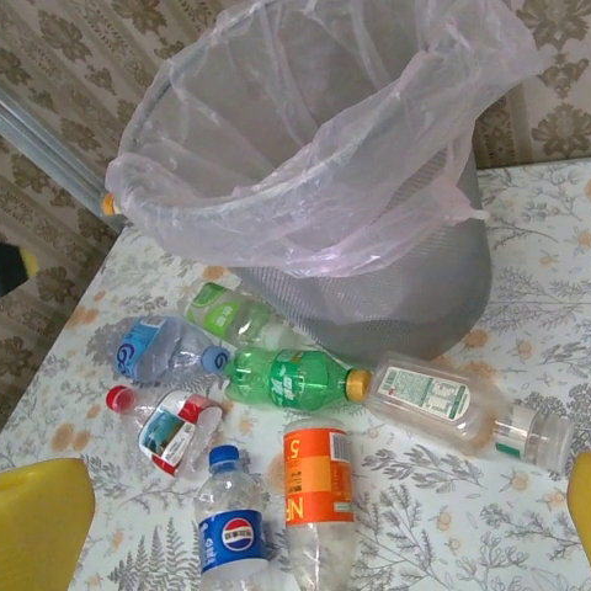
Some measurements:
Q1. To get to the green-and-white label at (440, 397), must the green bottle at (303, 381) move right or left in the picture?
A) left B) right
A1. B

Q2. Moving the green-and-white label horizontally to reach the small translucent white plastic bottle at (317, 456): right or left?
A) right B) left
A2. B

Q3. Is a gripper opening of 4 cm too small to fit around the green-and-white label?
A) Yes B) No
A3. B

